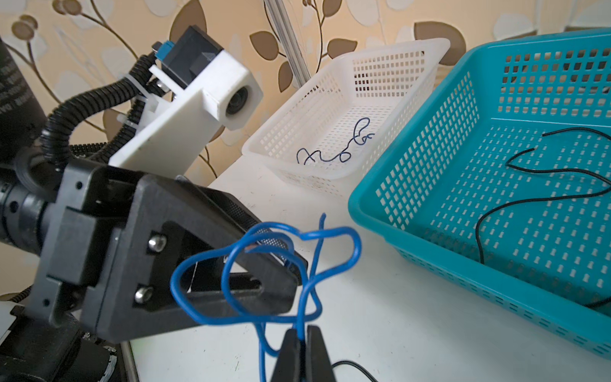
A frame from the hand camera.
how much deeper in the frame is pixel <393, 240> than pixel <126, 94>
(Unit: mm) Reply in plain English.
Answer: Subtracting the depth of pixel <126, 94> from that of pixel <393, 240> gives 88 millimeters.
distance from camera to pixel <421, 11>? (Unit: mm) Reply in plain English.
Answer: From the lens, pixel <421, 11> is about 510 millimeters away.
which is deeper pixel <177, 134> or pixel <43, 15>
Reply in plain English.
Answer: Depth comparison of pixel <177, 134> and pixel <43, 15>: the farther is pixel <43, 15>.
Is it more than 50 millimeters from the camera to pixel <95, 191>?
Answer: yes
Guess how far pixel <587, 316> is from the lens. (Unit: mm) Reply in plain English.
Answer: In this image, the depth of pixel <587, 316> is roughly 152 millimeters.
